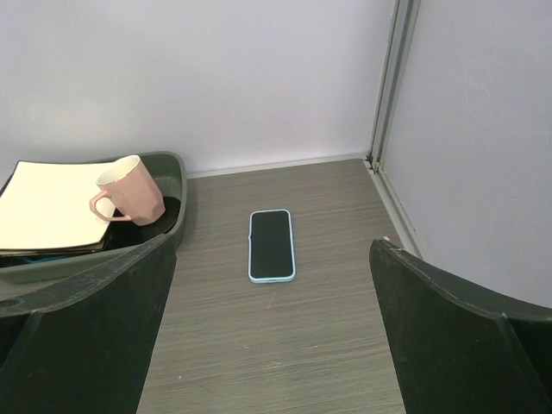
The camera is separated from pixel (66, 203) by 602mm.
Pixel (118, 94) sits deeper in the scene than pixel (49, 20), by 96mm.
From the look of it, pixel (115, 197) is 567mm from the camera.
The z-distance from the camera to pixel (276, 113) is 691mm.
The depth of pixel (373, 308) is 506mm.
From the look of it, pixel (374, 91) is 684mm from the camera.
